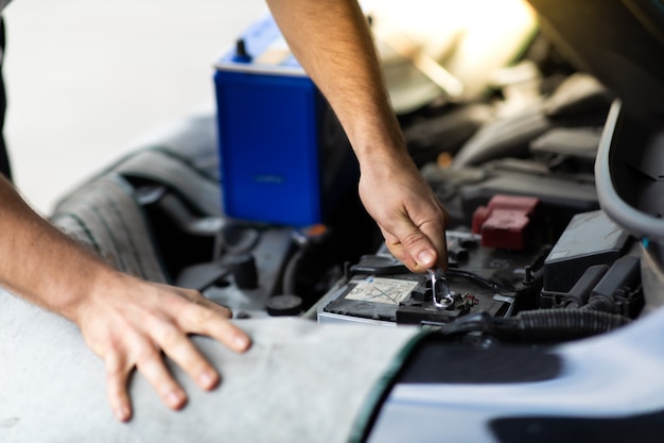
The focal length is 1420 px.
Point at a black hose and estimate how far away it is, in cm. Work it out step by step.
Location: (539, 325)
Endpoints: (439, 329), (630, 321)
Size in the image = √((630 - 439)² + (329 - 321)²) = 191 px
Physical size ≈ 16.5 cm
Distance = focal length · physical size / size in the image = 1420 · 16.5 / 191 = 122.7 cm
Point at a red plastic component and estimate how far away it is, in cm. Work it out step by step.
Location: (506, 222)
Endpoints: (475, 233), (539, 202)
Size in the image = √((539 - 475)² + (233 - 202)²) = 71 px
Physical size ≈ 7.9 cm
Distance = focal length · physical size / size in the image = 1420 · 7.9 / 71 = 158.0 cm
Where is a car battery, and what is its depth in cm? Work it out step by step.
Location: (414, 290)
Endpoints: (318, 305), (537, 269)
Size in the image = √((537 - 318)² + (305 - 269)²) = 222 px
Physical size ≈ 23.0 cm
Distance = focal length · physical size / size in the image = 1420 · 23.0 / 222 = 147.1 cm
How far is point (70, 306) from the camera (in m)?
1.27
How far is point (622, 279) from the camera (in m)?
1.30
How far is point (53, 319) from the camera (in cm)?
131.8
